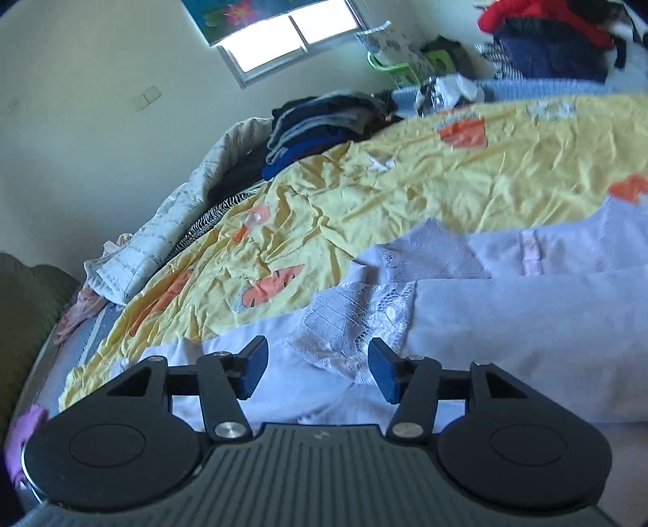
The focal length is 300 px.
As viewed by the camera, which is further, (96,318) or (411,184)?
(96,318)

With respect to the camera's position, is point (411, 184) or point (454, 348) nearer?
point (454, 348)

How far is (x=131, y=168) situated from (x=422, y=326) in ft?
6.752

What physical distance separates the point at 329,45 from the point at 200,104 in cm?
102.2

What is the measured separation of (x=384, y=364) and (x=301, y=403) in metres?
0.113

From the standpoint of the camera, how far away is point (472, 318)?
18.1cm

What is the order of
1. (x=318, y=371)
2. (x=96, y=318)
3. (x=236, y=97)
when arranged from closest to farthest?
(x=318, y=371) → (x=96, y=318) → (x=236, y=97)

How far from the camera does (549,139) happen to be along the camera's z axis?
11.45 inches

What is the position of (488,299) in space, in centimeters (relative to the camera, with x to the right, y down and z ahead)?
(11.8, 2.0, 18.6)

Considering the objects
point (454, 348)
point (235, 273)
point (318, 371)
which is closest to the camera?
point (454, 348)

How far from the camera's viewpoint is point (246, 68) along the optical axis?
1.678 m

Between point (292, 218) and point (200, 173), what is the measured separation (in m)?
0.703

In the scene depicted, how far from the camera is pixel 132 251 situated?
0.866 m

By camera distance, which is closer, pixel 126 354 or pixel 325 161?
pixel 126 354

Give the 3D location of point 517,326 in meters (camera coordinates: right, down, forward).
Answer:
(0.128, 0.035, 0.162)

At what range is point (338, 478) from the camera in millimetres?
43

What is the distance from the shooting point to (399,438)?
5.4 centimetres

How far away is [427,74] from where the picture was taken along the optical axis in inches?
64.61

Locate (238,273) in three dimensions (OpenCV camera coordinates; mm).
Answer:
(-110, 3, 406)

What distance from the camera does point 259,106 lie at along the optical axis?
5.852ft

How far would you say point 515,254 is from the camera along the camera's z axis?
201 millimetres

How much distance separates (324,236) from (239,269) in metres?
0.128

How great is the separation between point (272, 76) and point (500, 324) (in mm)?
2112
